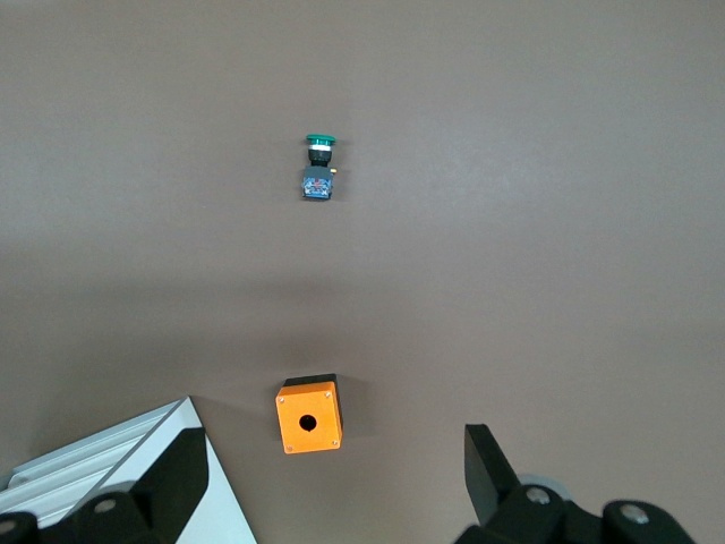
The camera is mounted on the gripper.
Measured sideways from the fingers, the position of the orange box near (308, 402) is 0.057 meters to the left.
The estimated depth of the orange box from the camera is 0.550 meters.
